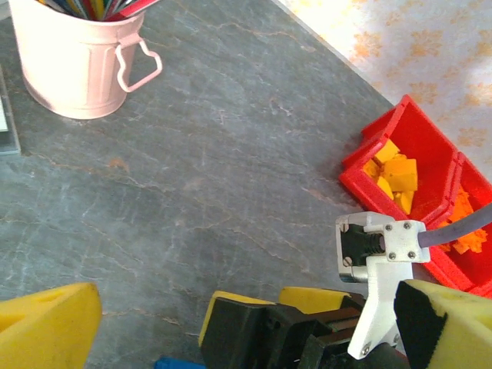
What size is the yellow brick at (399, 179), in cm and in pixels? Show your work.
Physical span ≈ 4.5 cm
Edge pixels: (399, 160), (399, 191)
Apparent span = 191 - 160 = 31 px
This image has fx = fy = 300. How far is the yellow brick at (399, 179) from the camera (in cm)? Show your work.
Distance = focal length * physical span / apparent span = 300 * 4.5 / 31 = 43.5 cm
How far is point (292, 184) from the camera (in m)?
0.378
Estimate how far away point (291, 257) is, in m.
0.334
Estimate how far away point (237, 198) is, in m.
0.333
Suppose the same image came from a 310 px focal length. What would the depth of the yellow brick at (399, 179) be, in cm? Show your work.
Distance = focal length * physical span / apparent span = 310 * 4.5 / 31 = 45.0 cm
